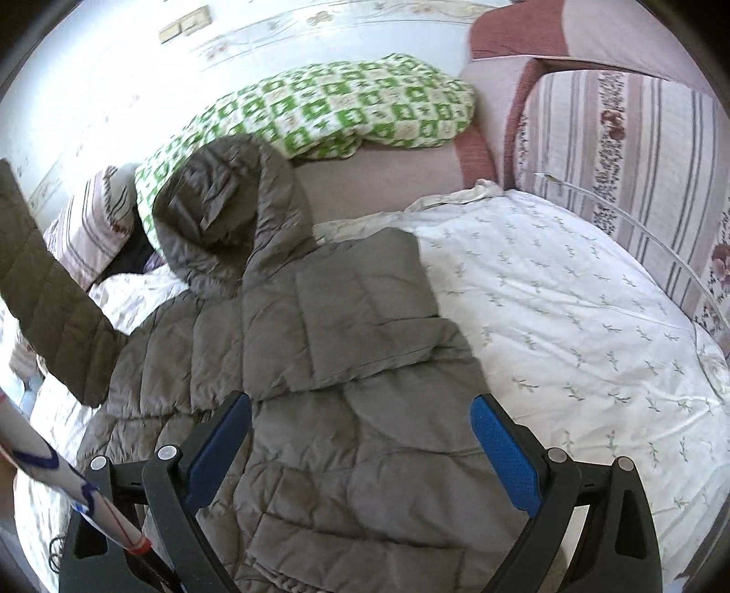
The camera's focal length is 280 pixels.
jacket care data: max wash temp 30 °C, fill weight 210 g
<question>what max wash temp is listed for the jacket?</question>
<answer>The listed max wash temp is 30 °C.</answer>
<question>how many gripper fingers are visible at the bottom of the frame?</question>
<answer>There are two gripper fingers visible.</answer>
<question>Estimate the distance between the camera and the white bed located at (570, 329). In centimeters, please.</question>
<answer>The white bed located at (570, 329) has a depth from the camera of 25.2 cm.</answer>
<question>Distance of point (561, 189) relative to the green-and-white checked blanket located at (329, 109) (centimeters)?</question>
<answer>A straight line from the green-and-white checked blanket located at (329, 109) to point (561, 189) would be 44.8 cm long.</answer>
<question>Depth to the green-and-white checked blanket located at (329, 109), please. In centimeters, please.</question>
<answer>The distance between the lens and the green-and-white checked blanket located at (329, 109) is 36.8 cm.</answer>
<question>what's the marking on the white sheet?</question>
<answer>It has small, scattered leafy sprig prints.</answer>
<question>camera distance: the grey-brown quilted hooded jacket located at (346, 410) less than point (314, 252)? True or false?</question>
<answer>true</answer>
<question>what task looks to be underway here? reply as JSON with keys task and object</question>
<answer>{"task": "folding or arranging clothing", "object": "jacket"}</answer>
